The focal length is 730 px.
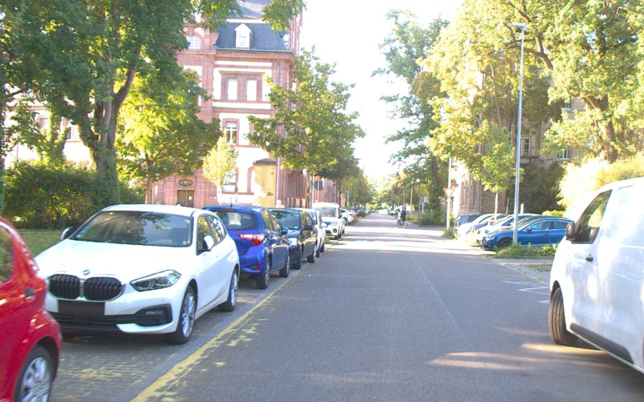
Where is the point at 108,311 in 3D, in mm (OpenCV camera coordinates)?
(-2096, 1041, 7367)

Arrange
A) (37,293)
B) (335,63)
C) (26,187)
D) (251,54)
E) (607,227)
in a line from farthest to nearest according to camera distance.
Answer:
1. (251,54)
2. (335,63)
3. (26,187)
4. (607,227)
5. (37,293)

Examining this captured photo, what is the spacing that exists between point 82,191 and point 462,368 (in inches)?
1020

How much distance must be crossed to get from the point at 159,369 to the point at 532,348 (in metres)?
4.19

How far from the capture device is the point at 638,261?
6.17m

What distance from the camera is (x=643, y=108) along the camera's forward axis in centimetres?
3858

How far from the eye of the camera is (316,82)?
102 feet

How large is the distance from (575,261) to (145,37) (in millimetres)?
11412

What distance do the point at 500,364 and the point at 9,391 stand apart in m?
4.62

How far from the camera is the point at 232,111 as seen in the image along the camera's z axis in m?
70.9

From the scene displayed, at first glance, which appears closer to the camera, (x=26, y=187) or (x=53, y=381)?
(x=53, y=381)

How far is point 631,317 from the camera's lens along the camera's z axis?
6.25m

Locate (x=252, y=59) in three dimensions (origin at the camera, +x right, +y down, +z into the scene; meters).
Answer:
(-6.63, -12.90, 70.69)

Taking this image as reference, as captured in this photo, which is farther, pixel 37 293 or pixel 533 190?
pixel 533 190

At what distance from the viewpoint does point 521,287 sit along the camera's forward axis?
15355 mm

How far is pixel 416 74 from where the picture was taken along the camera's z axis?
7307 cm

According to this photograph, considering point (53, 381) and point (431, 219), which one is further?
point (431, 219)

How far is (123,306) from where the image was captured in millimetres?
7525

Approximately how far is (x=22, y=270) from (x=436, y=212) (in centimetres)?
7193

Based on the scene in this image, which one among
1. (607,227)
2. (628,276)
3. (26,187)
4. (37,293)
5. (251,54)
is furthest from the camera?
(251,54)

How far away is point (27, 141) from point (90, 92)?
17648mm

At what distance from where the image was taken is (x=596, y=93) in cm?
4157

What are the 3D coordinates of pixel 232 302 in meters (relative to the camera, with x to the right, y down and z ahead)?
(-1.28, 1.39, 10.64)
